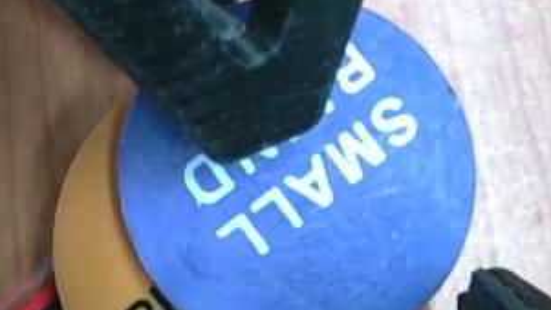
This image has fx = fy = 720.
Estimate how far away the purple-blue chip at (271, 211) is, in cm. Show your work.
True size ~ 4.6 cm
Edges: (141, 261), (470, 137)
Size in the image = sqrt((470 - 141)**2 + (261 - 137)**2) = 352 px
Depth = focal length * true size / size in the image = 720 * 4.6 / 352 = 9.4 cm
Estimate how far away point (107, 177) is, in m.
0.097
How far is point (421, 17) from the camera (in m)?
0.115
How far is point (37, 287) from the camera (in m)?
0.107
